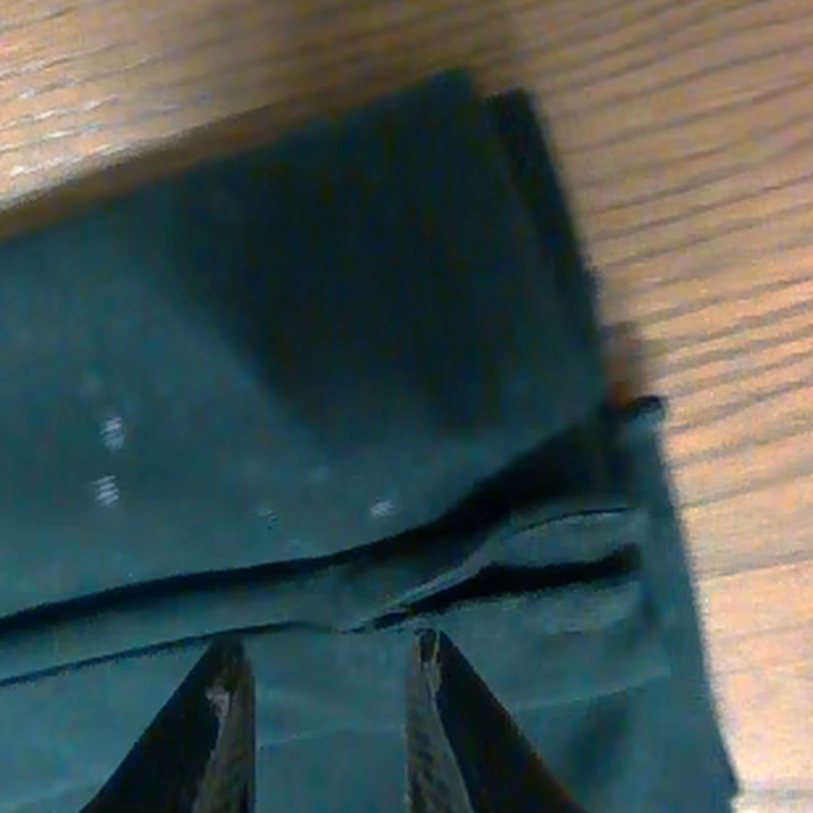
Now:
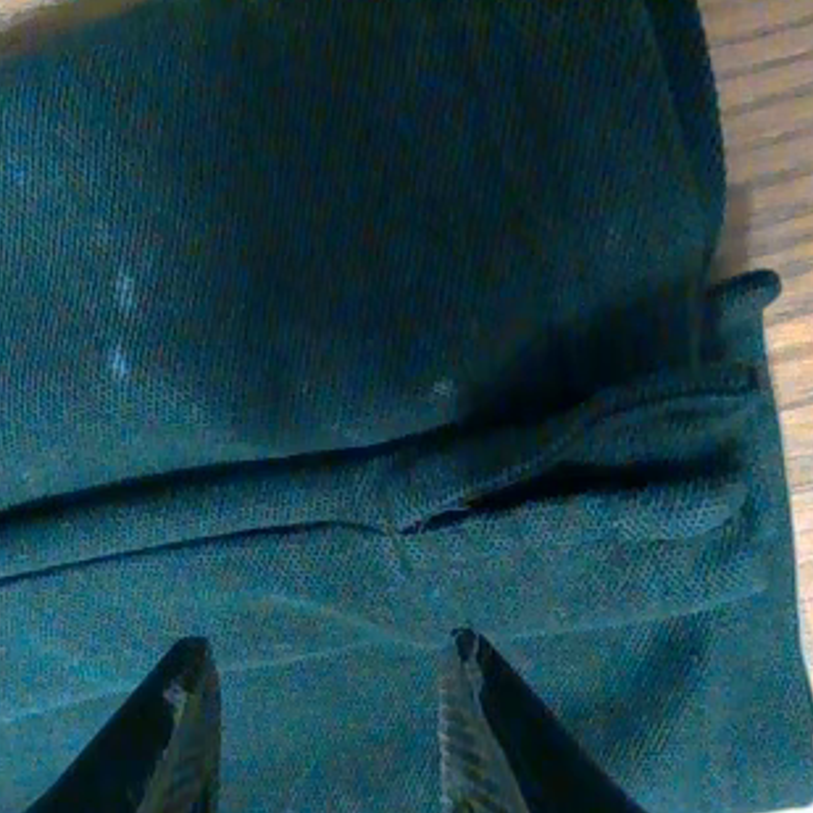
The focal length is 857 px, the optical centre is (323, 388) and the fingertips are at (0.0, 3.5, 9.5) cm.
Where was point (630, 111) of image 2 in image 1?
[522, 287]
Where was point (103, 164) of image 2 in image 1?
[92, 326]
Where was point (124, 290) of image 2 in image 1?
[112, 431]
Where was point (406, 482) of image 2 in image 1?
[355, 588]
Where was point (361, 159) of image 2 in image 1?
[309, 324]
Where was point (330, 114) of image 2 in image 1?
[279, 286]
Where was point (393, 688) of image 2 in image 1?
[355, 767]
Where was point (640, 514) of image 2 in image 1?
[555, 610]
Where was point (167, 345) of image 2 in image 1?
[148, 477]
